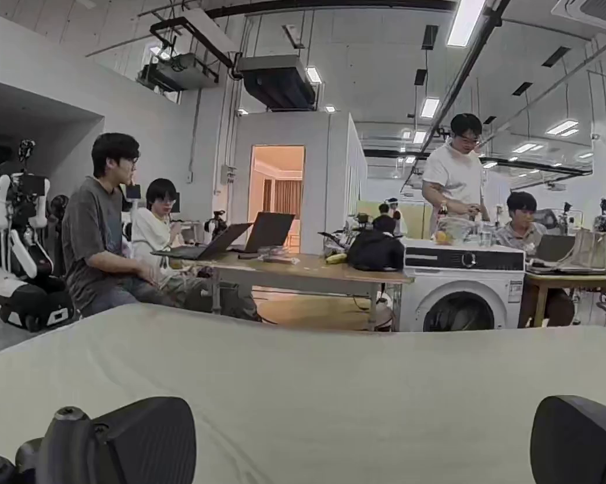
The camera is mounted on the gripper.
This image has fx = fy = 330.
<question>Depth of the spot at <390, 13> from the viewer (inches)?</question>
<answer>213.2 inches</answer>
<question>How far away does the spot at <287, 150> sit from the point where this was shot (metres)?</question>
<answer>6.626 metres</answer>
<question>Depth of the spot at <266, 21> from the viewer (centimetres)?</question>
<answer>597.2 centimetres</answer>
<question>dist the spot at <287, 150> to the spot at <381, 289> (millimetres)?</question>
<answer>5591 millimetres</answer>
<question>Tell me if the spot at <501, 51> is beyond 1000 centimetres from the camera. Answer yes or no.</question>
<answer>no</answer>
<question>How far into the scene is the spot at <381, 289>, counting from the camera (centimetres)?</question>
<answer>148.4 centimetres</answer>
